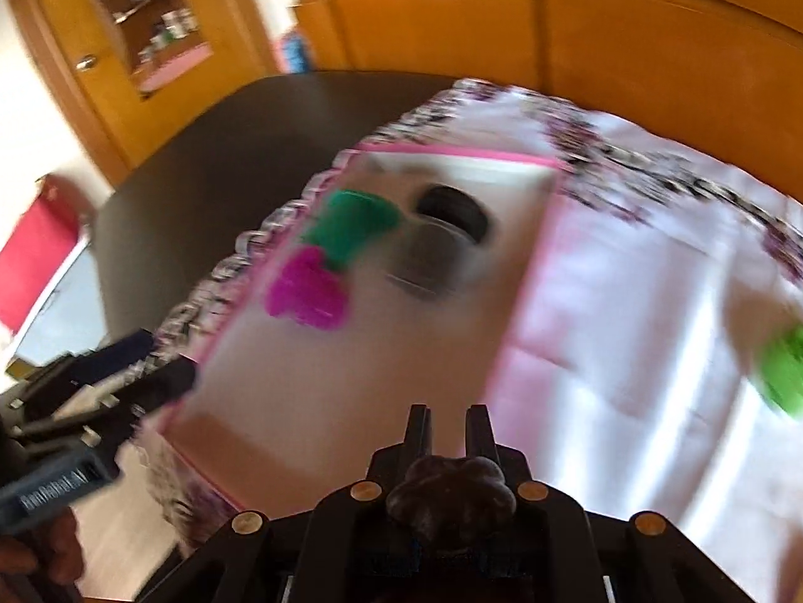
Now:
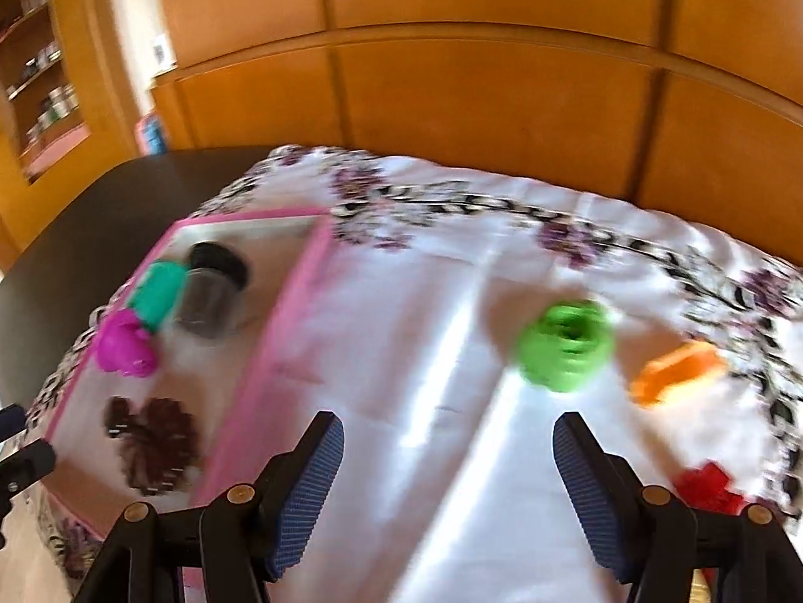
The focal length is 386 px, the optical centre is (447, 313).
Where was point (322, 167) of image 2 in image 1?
[526, 109]
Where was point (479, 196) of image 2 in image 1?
[705, 180]
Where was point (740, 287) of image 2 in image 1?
out of view
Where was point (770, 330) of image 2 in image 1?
out of view
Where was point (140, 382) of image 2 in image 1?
[322, 335]
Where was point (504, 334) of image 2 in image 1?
[744, 342]
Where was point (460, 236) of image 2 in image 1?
[694, 222]
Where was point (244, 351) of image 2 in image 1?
[475, 317]
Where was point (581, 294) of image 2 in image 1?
[801, 313]
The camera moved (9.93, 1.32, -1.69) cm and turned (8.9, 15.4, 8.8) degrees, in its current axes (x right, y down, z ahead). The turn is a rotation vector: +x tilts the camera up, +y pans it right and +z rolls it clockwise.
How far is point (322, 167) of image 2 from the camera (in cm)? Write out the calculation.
Same point in image 1: (526, 109)
Lens distortion: too large to triangulate
Depth ≈ 41.9 cm
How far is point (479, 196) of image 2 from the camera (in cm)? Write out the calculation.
Same point in image 1: (705, 180)
Lens distortion: too large to triangulate
Depth ≈ 36.2 cm
